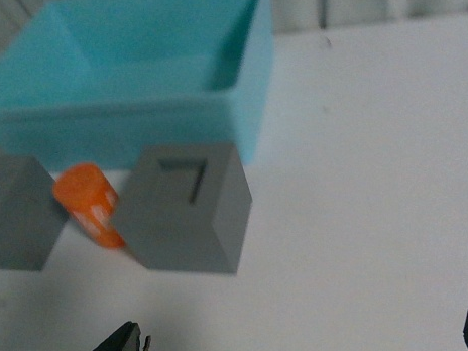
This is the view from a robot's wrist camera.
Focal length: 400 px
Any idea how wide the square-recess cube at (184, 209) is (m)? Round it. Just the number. 0.12
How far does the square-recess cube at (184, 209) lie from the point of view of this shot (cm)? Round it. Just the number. 32
